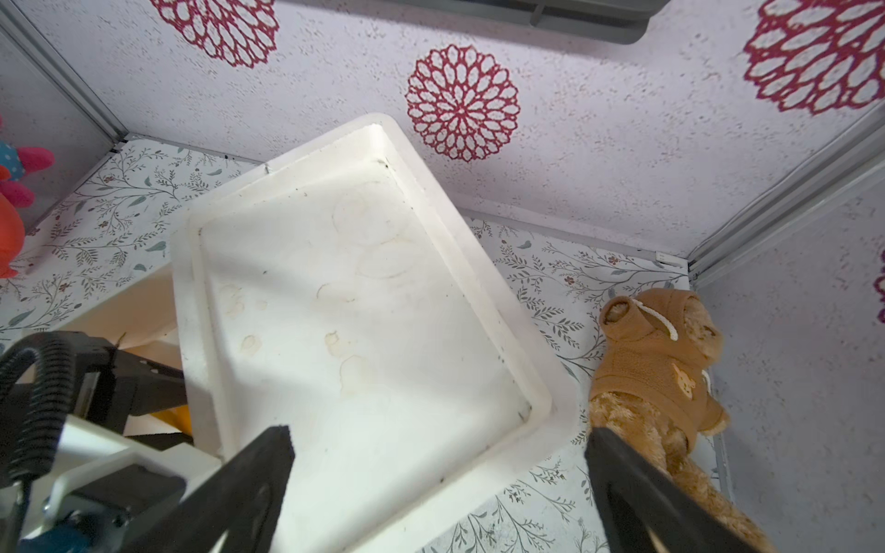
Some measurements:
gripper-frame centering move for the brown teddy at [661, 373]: 25.7 cm right, then 17.3 cm down
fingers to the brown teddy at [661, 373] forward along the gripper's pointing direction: 21.2 cm
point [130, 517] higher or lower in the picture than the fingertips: lower
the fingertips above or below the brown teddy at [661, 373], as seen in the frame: below
